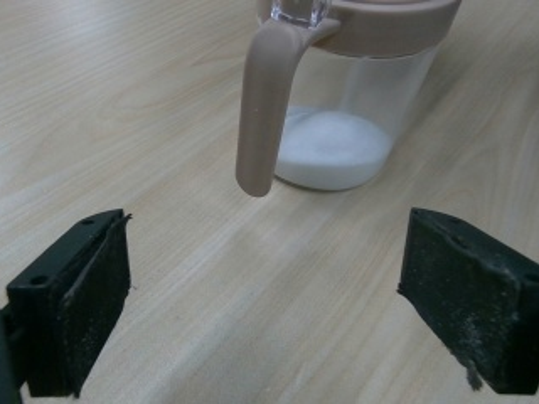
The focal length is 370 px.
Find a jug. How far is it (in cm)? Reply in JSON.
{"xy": [349, 47], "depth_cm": 12.9}
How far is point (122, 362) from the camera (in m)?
0.14
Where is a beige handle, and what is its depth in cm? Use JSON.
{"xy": [283, 39], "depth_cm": 11.6}
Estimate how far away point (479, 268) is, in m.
0.07
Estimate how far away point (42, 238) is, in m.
0.17
